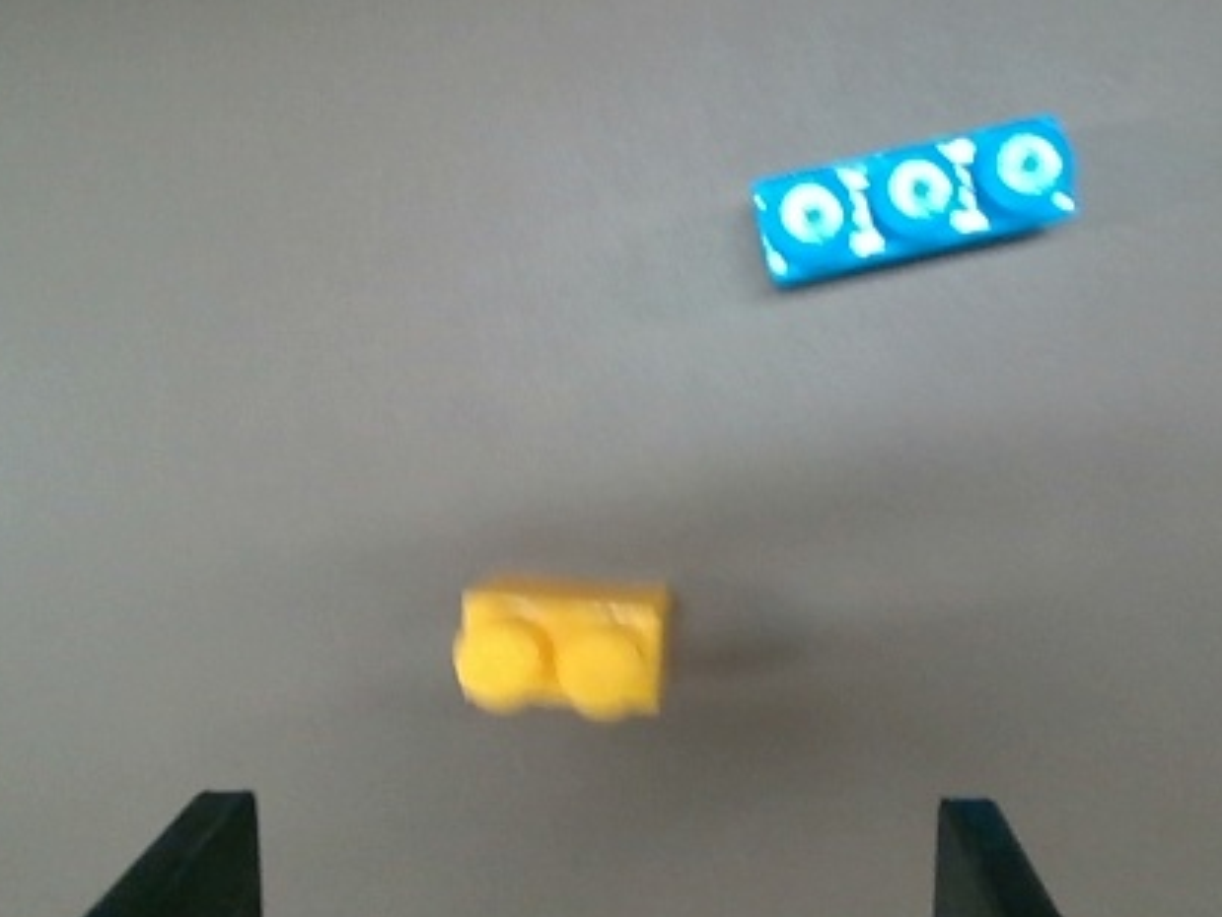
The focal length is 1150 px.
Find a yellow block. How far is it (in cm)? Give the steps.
Location: (542, 640)
Opposite edges: (457, 640), (664, 656)
Span in the image = √((664 - 457)² + (656 - 640)²) = 208 px
True span ≈ 6.4 cm
Distance = focal length · true span / span in the image = 1150 · 6.4 / 208 = 35.4 cm
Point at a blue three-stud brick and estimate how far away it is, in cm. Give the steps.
Location: (983, 184)
Opposite edges: (760, 237), (1071, 165)
Span in the image = √((1071 - 760)² + (237 - 165)²) = 319 px
True span ≈ 9.4 cm
Distance = focal length · true span / span in the image = 1150 · 9.4 / 319 = 33.9 cm
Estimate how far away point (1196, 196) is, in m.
0.377
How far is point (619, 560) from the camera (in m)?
0.396
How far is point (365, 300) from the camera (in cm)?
40.1
